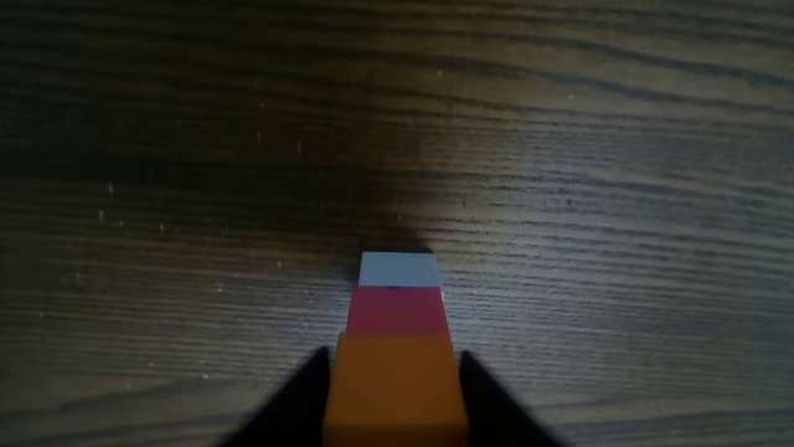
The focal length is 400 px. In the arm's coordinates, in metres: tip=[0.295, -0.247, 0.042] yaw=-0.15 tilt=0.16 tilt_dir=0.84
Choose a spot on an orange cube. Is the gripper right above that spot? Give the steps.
Orange cube: pixel (395, 407)
Where the gripper would land: (385, 276)
Offset right in the image ≈ 0.000 m
Offset up in the image ≈ 0.012 m (measured parallel to the ground, though from here the point appears below the landing spot)
Image right, in the arm's axes = (cos(yaw), sin(yaw)) = (cos(-0.15), sin(-0.15)) = (0.989, -0.149)
Image up, in the arm's axes = (-sin(yaw), cos(yaw)) = (0.149, 0.989)
Move = offset right × image right + offset up × image up = 0.000 × (0.989, -0.149) + 0.012 × (0.149, 0.989) = (0.002, 0.012) m
Goal = tip + move = (0.295, -0.247) + (0.002, 0.012) = (0.297, -0.235) m
Length of the move = √(0.002² + 0.012²) = 0.012 m
Lined up (within 0.02 m)? 0.012 < 0.02, so yes
